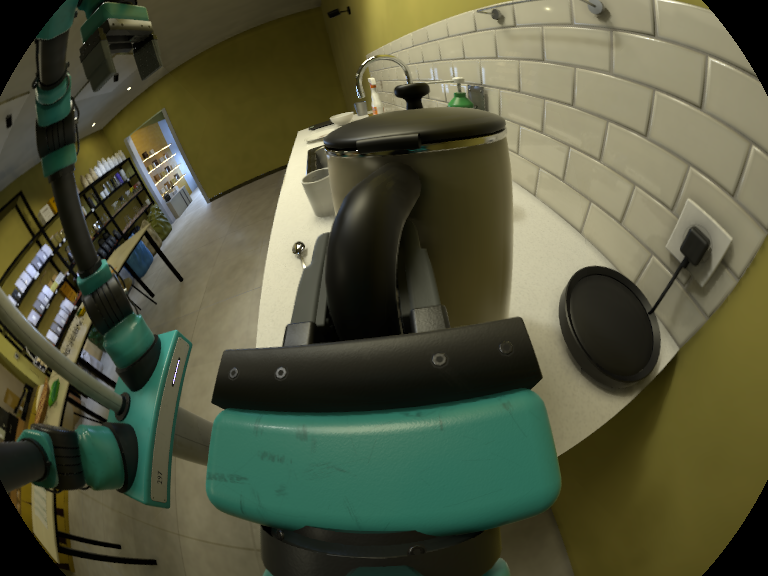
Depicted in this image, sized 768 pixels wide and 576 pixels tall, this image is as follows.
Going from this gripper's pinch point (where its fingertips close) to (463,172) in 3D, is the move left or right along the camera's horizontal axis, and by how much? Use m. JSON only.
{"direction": "right", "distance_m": 0.044}

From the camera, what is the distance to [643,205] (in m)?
0.230

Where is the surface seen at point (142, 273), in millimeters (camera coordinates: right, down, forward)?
(-3569, -214, 2639)

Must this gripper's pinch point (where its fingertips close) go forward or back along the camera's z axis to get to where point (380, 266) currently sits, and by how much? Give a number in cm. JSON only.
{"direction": "back", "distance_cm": 5.3}

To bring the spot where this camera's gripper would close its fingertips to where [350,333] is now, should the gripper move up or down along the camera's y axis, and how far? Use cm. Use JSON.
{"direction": "down", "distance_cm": 3.1}

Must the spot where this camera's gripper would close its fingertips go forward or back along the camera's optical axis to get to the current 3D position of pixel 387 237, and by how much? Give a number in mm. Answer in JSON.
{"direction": "back", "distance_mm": 52}

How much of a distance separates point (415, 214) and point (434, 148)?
0.034 meters

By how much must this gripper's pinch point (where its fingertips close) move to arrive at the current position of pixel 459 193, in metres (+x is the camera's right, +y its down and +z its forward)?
(0.043, -0.029, -0.013)

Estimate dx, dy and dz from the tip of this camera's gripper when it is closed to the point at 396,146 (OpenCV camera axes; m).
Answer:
(0.012, -0.044, -0.030)

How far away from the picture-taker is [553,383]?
0.245 m

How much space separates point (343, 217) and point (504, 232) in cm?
11.0

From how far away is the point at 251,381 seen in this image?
65 mm

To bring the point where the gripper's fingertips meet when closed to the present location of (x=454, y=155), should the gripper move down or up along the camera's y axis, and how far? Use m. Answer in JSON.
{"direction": "up", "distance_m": 0.045}

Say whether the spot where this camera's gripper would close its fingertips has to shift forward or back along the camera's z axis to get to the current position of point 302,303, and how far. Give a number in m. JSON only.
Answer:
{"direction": "back", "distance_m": 0.040}

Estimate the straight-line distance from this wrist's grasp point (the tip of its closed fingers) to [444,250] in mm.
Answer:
39

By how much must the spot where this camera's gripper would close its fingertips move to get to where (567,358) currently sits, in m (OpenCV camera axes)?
(0.237, 0.105, 0.129)

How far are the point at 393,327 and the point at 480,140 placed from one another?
0.096m

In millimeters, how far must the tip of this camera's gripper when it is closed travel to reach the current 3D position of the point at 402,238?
30

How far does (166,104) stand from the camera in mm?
2365

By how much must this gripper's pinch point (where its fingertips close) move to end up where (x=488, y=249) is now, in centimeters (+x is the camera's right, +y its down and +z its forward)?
(6.7, -0.6, 1.1)
